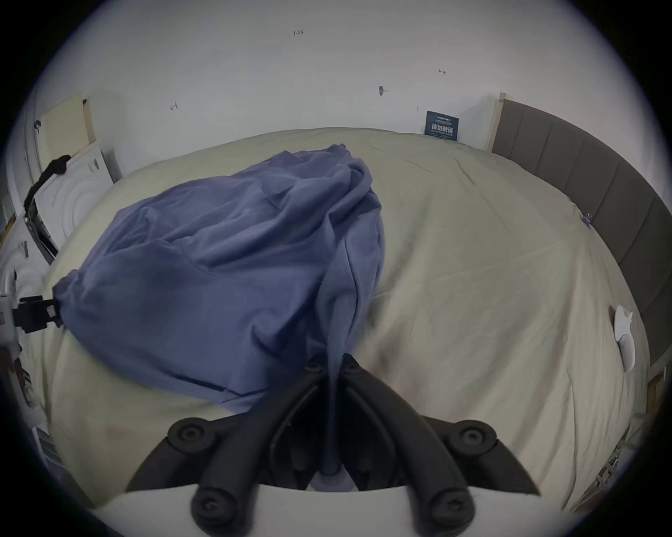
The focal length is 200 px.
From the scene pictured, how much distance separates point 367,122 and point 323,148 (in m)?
0.474

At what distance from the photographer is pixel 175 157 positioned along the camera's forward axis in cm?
63.6

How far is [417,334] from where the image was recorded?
0.438 ft

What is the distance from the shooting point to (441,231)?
0.207 m

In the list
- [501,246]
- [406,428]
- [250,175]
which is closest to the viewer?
[406,428]

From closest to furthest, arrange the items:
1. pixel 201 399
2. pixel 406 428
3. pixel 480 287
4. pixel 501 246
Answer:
1. pixel 406 428
2. pixel 201 399
3. pixel 480 287
4. pixel 501 246

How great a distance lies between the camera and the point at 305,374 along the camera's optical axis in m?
0.082

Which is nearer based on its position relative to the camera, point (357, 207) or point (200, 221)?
point (357, 207)

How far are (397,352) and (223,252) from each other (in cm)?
16.2

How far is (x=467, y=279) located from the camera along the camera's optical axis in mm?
164

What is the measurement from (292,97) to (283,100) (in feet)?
0.127

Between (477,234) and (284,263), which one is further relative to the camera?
(477,234)

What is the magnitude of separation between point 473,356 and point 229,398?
0.574 ft

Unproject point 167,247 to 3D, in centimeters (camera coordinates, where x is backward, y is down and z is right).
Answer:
(-16.4, -2.3, -18.2)

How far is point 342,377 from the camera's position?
3.17 inches

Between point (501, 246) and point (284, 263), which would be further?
point (501, 246)

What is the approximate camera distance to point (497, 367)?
109 millimetres

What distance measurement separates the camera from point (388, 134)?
0.584m

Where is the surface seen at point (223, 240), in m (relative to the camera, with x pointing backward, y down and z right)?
(-0.167, -0.027, -0.107)

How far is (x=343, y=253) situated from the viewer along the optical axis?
12.8 cm

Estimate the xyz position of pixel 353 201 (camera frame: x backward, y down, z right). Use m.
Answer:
(-0.171, -0.060, 0.015)

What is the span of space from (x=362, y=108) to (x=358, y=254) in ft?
2.807

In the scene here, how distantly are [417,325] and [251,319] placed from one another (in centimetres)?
12.1
